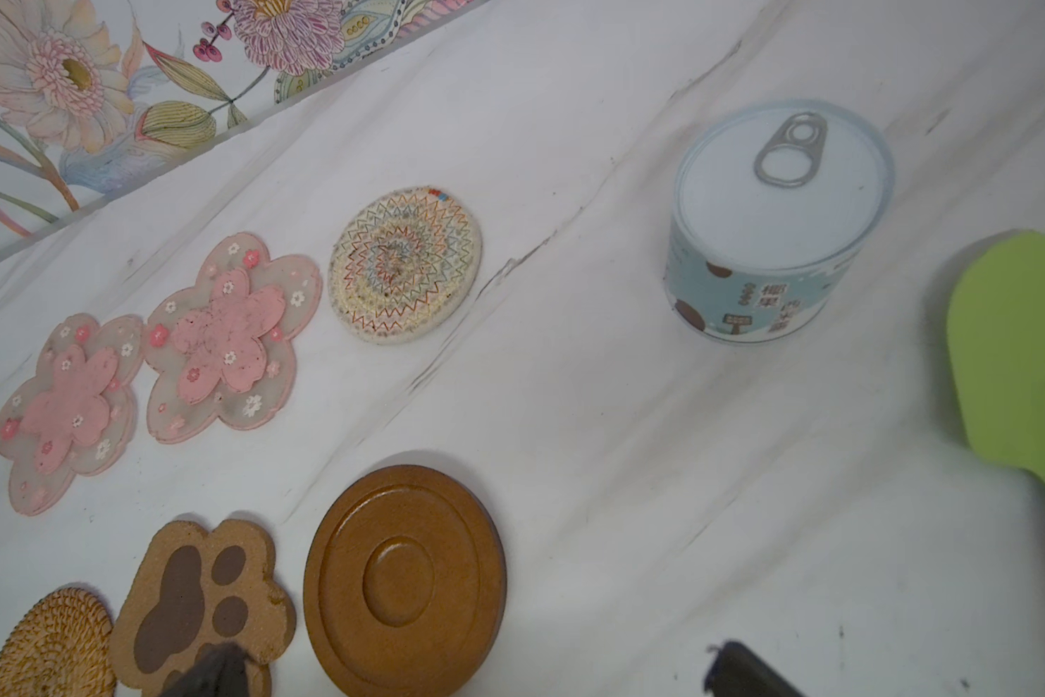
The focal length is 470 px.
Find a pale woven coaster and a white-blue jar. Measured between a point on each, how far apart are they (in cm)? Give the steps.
Pale woven coaster: pixel (51, 682), depth ≈ 29.5 cm
White-blue jar: pixel (784, 180), depth ≈ 18.2 cm
Gap across the image ≈ 45.4 cm
Depth gap = 29.5 - 18.2 = 11.3 cm
Straight-line distance = √(gap across the image² + depth gap²) = √(45.4² + 11.3²) = 46.8 cm
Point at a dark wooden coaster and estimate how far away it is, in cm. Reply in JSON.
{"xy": [404, 576], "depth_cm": 24.0}
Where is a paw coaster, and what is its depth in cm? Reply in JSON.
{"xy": [206, 594], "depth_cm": 27.5}
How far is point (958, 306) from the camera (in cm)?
19.3
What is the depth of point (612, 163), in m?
0.28
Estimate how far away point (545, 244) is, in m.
0.28
